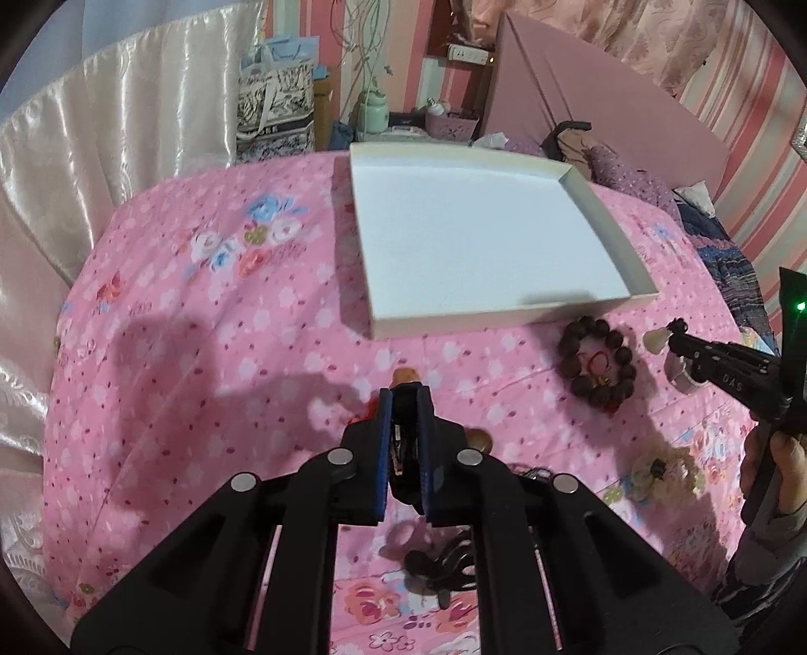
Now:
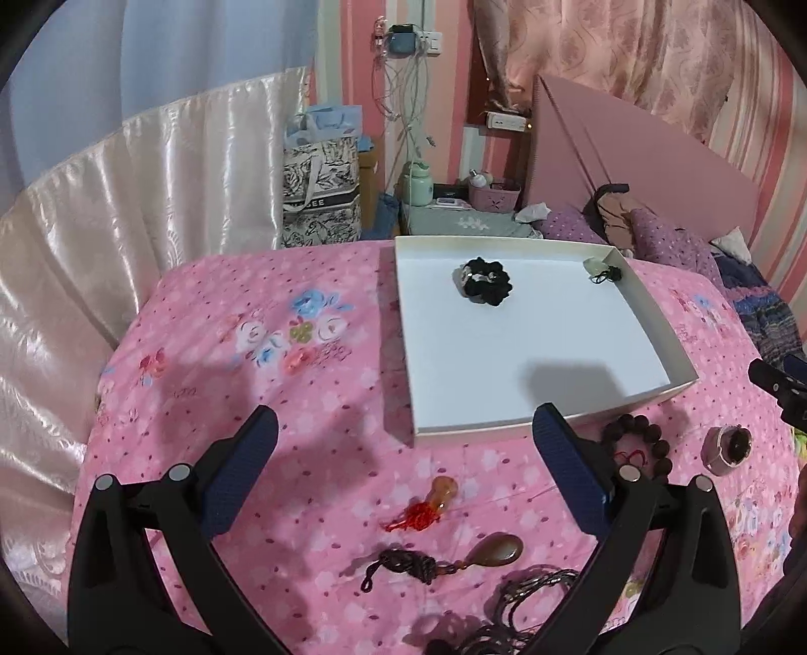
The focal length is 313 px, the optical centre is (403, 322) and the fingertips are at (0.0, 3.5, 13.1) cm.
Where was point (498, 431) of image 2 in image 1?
[458, 318]
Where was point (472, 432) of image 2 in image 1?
[432, 318]
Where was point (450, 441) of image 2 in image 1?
[409, 331]
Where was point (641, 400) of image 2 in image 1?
[601, 304]
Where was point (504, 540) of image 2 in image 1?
[472, 435]
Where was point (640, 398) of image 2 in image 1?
[600, 303]
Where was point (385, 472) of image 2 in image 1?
[344, 365]
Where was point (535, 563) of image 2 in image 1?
[507, 461]
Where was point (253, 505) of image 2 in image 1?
[212, 412]
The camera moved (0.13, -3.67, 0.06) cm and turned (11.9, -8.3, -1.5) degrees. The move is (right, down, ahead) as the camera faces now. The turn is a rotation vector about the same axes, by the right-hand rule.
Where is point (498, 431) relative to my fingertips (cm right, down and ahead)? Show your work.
In image 1: (458, 318)
Lens distortion: too large to triangulate
Estimated depth ≈ 21.1 cm
Right of the camera ≈ 6.9 cm
Down from the camera ≈ 8.0 cm
From the fingertips = (right, down, depth) − fingertips = (6.9, 8.0, 21.1) − (0.0, 3.5, 13.1) = (6.9, 4.5, 8.0) cm
Between the fingers? no
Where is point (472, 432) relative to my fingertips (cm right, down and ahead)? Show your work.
In image 1: (432, 318)
Lens distortion: too large to triangulate
Estimated depth ≈ 20.7 cm
Right of the camera ≈ 4.9 cm
Down from the camera ≈ 7.8 cm
From the fingertips = (right, down, depth) − fingertips = (4.9, 7.8, 20.7) − (0.0, 3.5, 13.1) = (4.9, 4.3, 7.6) cm
Between the fingers? no
